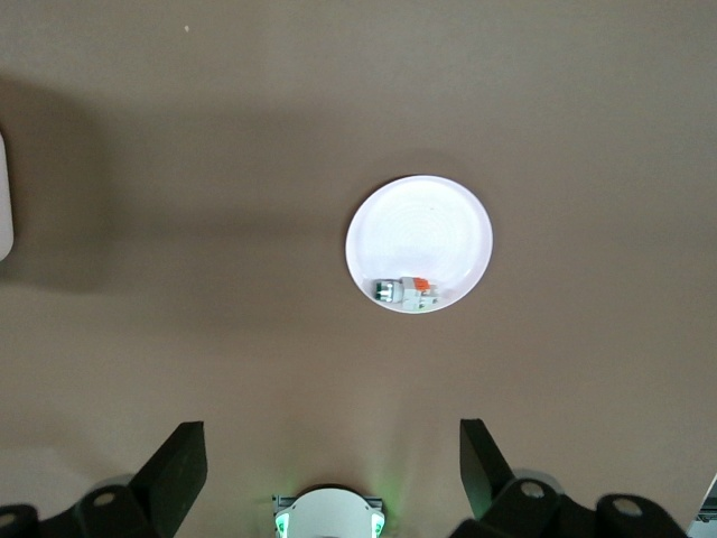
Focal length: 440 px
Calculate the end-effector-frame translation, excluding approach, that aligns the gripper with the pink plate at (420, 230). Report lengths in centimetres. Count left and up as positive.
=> [-9.0, 6.6]
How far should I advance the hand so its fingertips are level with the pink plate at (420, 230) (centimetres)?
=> 39.8
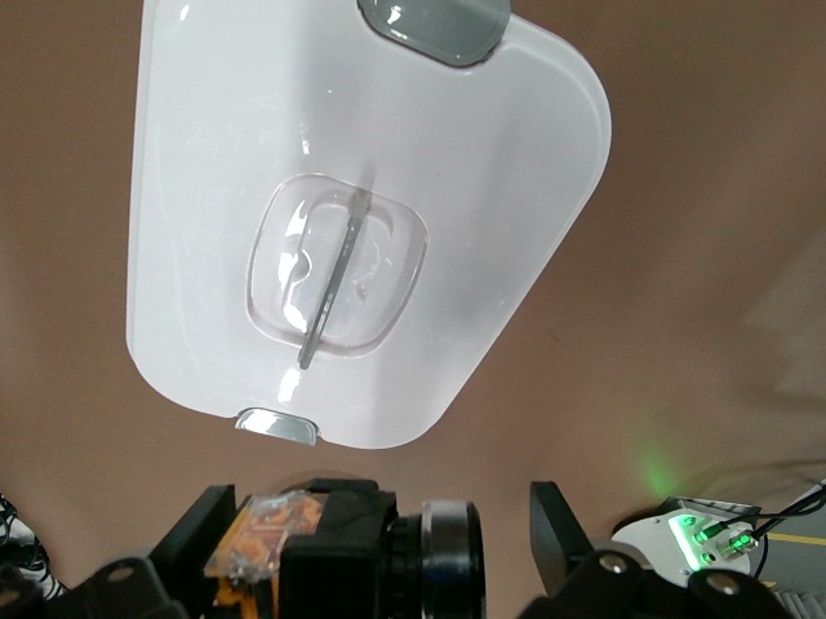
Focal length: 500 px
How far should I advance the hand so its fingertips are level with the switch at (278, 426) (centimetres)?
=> 22.0
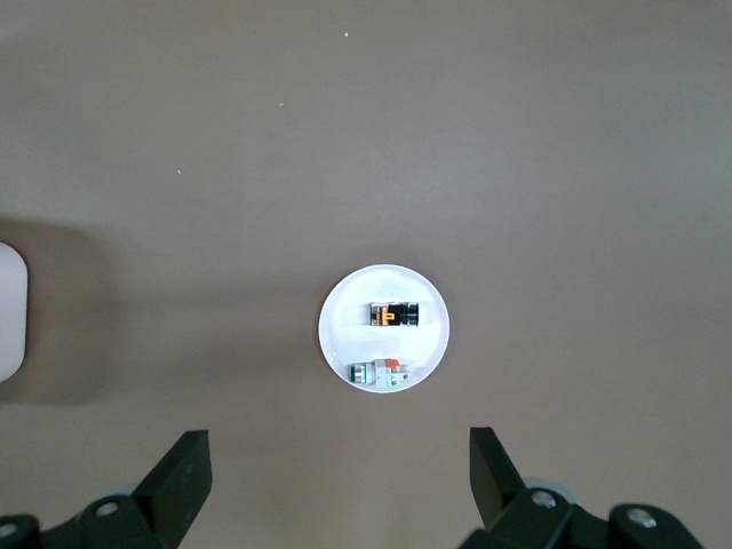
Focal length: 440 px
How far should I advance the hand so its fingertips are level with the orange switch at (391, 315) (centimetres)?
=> 43.5
